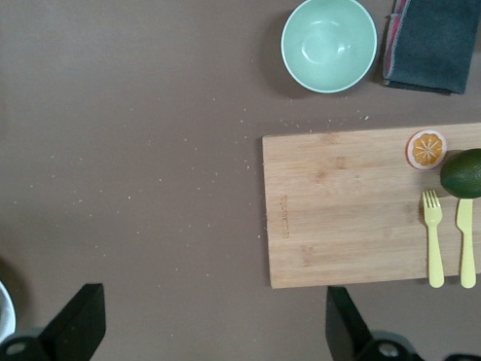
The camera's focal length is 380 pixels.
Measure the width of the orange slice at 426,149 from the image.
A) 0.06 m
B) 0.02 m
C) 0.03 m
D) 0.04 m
A)
